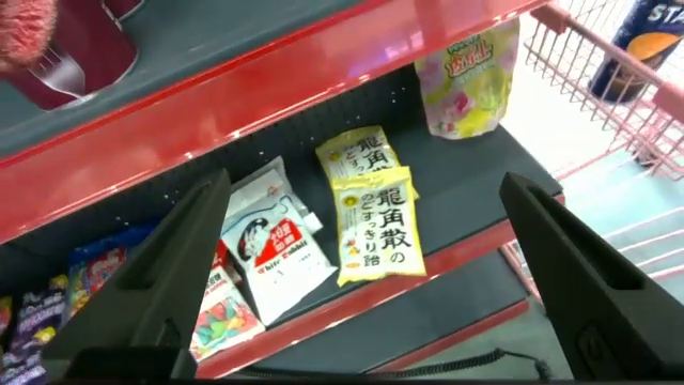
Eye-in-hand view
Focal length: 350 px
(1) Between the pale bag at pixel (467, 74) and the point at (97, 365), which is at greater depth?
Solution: The pale bag at pixel (467, 74)
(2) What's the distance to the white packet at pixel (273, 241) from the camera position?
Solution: 57 centimeters
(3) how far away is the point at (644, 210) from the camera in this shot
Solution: 98 centimeters
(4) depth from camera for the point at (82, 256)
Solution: 64 centimeters
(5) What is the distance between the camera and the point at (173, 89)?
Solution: 19 centimeters
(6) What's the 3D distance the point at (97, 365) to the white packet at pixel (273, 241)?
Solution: 51 centimeters
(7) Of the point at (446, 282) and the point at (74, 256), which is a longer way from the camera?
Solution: The point at (446, 282)
